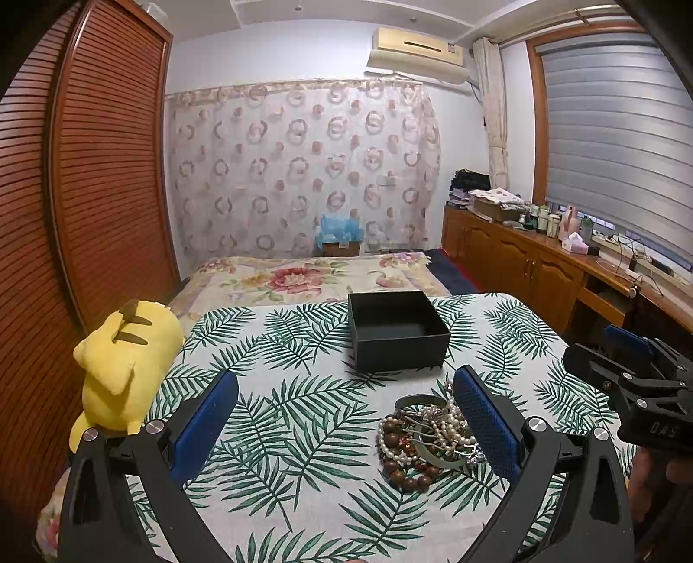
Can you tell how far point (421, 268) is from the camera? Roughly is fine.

about 148 cm

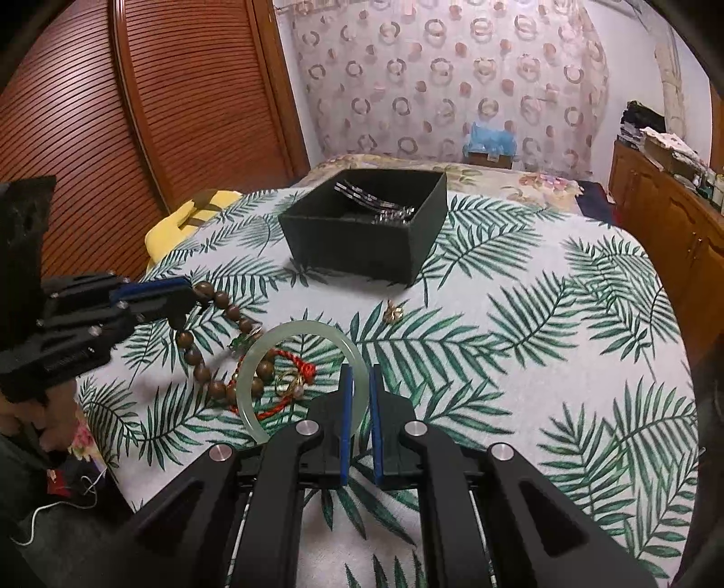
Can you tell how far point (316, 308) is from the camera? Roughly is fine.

about 23 cm

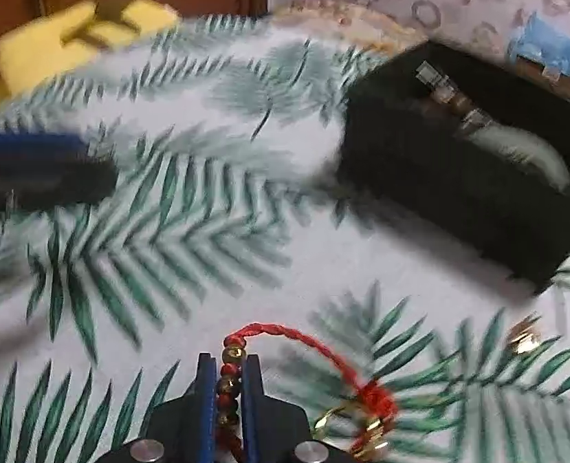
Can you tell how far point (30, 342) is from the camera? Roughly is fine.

about 15 cm

